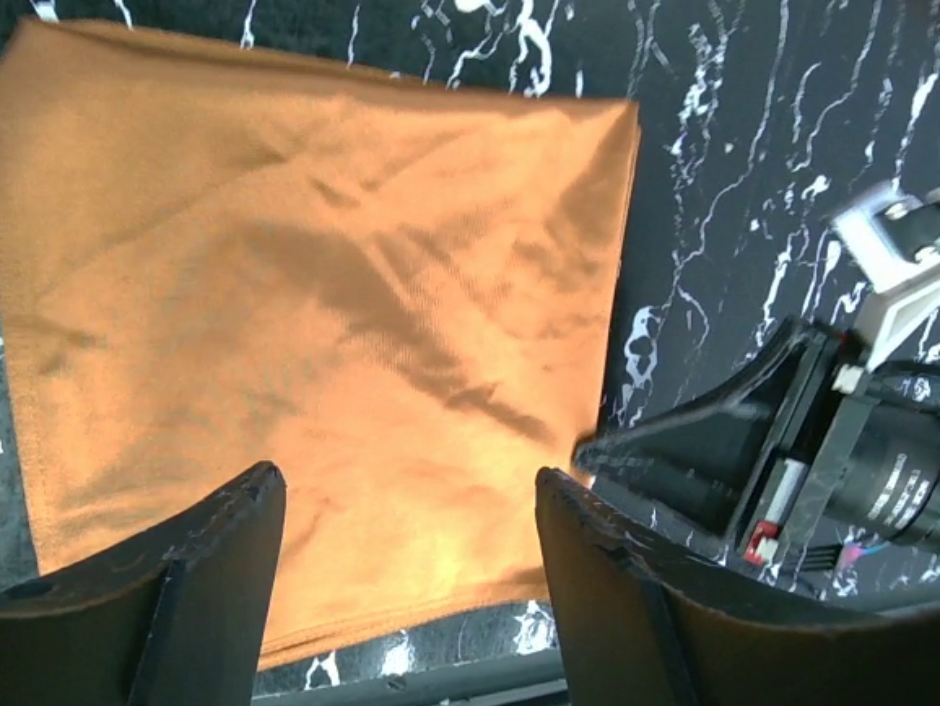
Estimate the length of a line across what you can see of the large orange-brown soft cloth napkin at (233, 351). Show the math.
True size ≈ 25.8 cm
Edge pixels: (3, 317), (598, 407)
Size in the image = sqrt((598 - 3)^2 + (407 - 317)^2) = 602 px
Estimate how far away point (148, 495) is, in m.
0.237
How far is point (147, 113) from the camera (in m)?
0.203
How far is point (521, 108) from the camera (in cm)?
26.1
